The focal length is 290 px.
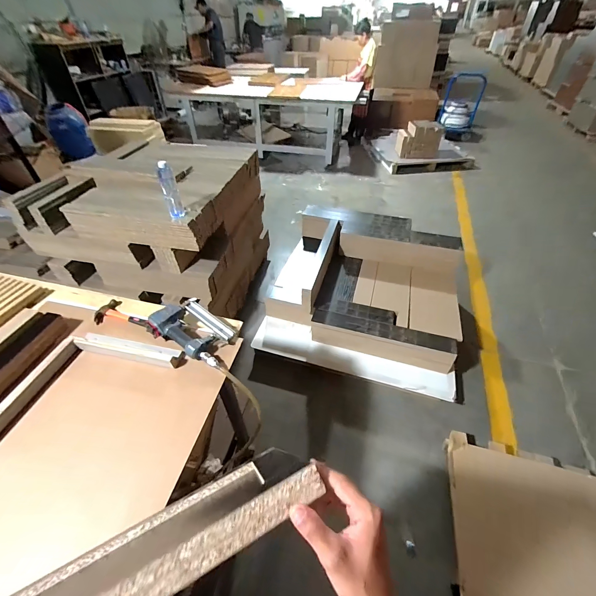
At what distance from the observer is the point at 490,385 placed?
1695 mm

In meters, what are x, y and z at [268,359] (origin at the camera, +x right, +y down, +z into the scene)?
(-0.179, 0.369, 1.776)

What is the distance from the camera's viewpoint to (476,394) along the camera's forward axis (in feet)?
5.415

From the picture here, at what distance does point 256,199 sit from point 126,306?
1314 millimetres

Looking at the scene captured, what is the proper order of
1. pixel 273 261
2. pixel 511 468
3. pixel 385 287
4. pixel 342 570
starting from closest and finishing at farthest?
pixel 342 570 → pixel 511 468 → pixel 385 287 → pixel 273 261

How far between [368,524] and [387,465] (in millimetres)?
1276

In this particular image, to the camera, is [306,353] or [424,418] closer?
[424,418]

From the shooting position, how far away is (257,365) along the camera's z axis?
5.815 ft

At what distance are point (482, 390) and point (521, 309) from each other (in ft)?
2.511

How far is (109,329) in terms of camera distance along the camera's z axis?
971 millimetres

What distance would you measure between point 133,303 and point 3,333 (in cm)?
35.4

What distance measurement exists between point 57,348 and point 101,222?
2.356 ft

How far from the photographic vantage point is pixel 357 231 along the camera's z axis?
6.741 feet

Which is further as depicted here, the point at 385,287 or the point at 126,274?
the point at 385,287

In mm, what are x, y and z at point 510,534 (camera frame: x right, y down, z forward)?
(985, 1096, 1365)

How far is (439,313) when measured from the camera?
1.692m

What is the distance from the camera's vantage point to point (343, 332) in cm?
164.8

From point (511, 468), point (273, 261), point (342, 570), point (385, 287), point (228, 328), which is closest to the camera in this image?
point (342, 570)

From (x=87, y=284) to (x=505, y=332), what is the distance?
8.929ft

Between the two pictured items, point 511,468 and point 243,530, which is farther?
point 511,468

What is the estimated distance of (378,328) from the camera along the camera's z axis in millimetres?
1621

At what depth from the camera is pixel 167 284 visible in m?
1.587

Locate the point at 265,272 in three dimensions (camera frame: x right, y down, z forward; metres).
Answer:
(-0.263, -0.206, 2.410)
